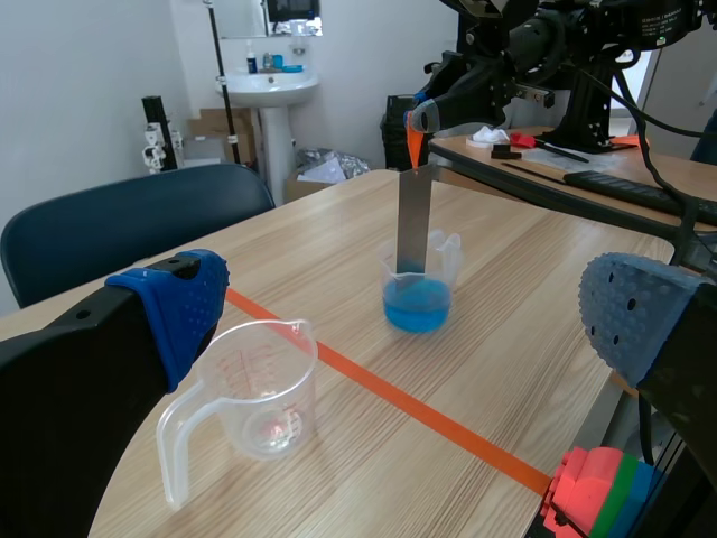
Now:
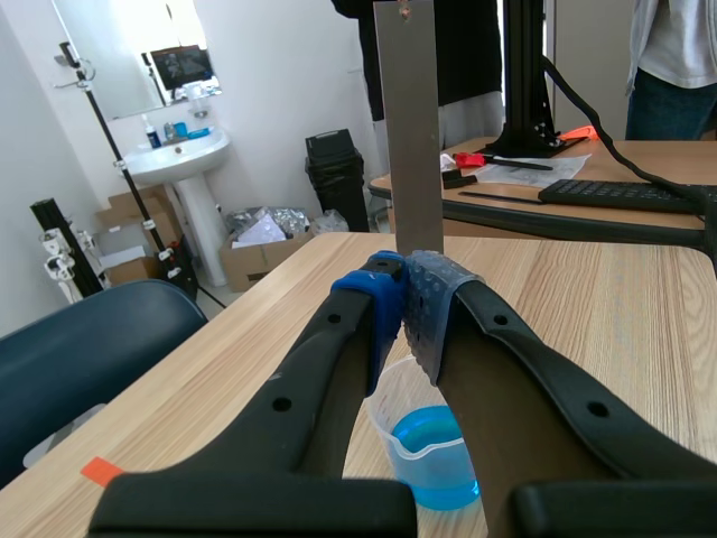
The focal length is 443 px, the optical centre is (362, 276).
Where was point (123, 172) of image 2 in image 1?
[222, 87]
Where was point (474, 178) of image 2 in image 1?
[519, 155]
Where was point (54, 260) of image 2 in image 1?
[150, 149]
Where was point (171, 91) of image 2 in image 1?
[274, 24]
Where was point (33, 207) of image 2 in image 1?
[143, 100]
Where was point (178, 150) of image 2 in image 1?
[271, 80]
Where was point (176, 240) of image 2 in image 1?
[249, 161]
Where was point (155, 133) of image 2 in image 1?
[254, 60]
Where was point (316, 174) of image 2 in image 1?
[389, 132]
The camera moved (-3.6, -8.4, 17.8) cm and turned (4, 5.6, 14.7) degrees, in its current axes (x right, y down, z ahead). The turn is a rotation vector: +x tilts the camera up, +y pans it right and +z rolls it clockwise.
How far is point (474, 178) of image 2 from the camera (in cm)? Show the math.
Same point in image 1: (519, 155)
Lens distortion: small
With the camera's turn undone = (519, 155) rotated by (-4, -5.6, -14.7) degrees = (440, 161)
Parallax in x = 440 - 474 = -34 px
Pixels from centre = 440 - 362 = 78 px
Depth = (focal length · move right - pixels from centre · move ahead) / parallax = (443 · (-3.6) - 78 · 17.8) / (-34) = (-1594.8 - 1388.4) / (-34) = -2983.2 / (-34) = 87.7 cm
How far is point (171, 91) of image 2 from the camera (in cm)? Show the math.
Same point in image 1: (274, 24)
Lens distortion: small
With the camera's turn undone = (274, 24) rotated by (-4, -5.6, -14.7) degrees = (175, 92)
Parallax in x = 175 - 171 = 4 px, too small to triangulate
Estimated depth ≈ 252.8 cm
